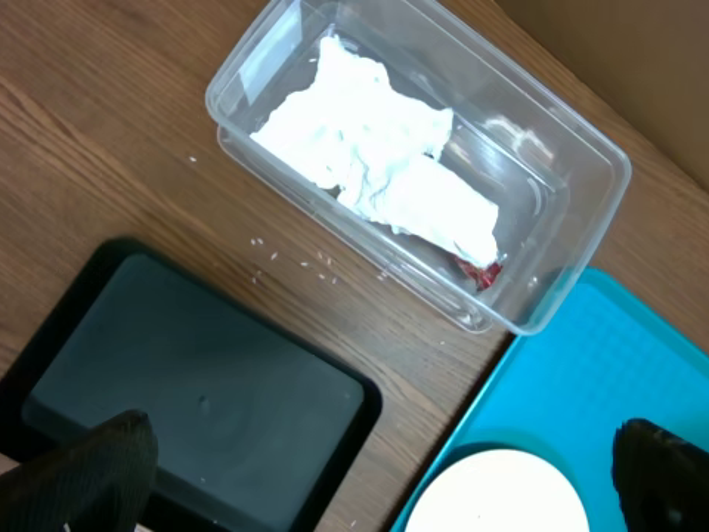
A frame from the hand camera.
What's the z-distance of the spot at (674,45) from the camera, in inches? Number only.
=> 16.1
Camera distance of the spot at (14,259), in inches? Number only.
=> 16.6
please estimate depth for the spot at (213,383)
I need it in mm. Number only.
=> 432
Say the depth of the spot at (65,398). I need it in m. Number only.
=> 0.416
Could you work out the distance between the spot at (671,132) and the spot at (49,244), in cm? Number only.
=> 61.7
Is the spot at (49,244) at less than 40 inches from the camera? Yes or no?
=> Yes.
